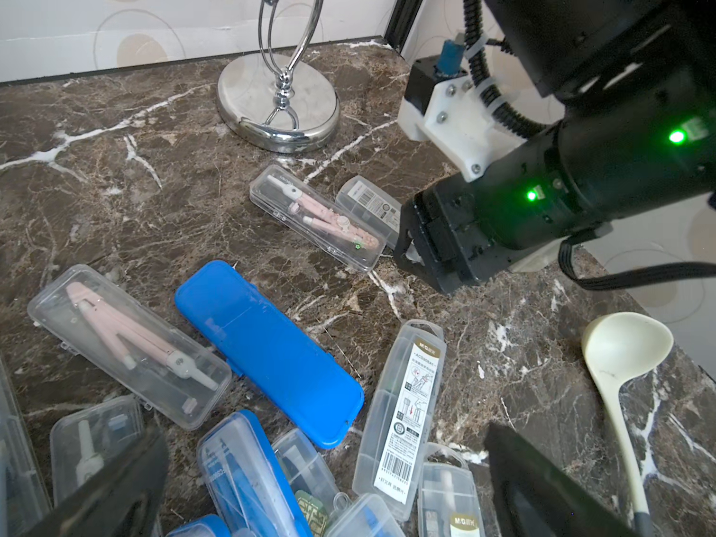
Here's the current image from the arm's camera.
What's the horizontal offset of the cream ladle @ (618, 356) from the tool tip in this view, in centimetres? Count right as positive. 29.0
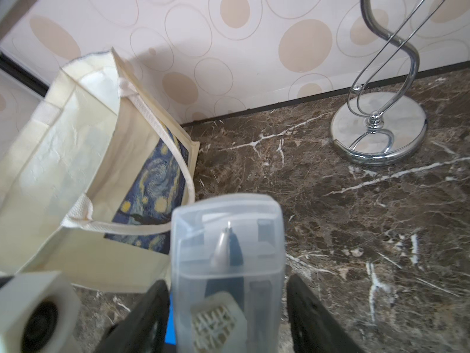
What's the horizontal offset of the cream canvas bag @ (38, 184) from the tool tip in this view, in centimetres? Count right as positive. -34.2
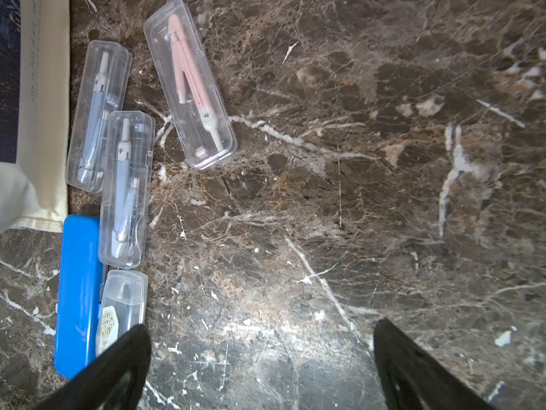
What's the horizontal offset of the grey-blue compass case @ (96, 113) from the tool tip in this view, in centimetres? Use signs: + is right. -16.8
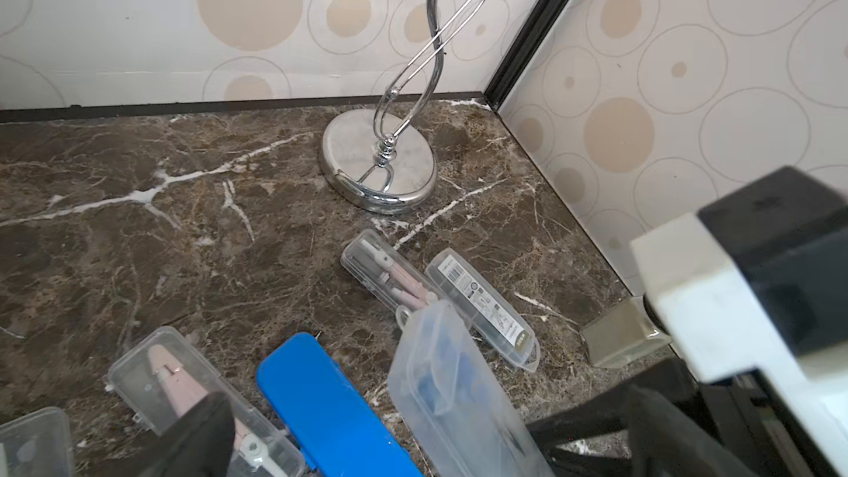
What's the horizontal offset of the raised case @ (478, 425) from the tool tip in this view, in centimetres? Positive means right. 1.7
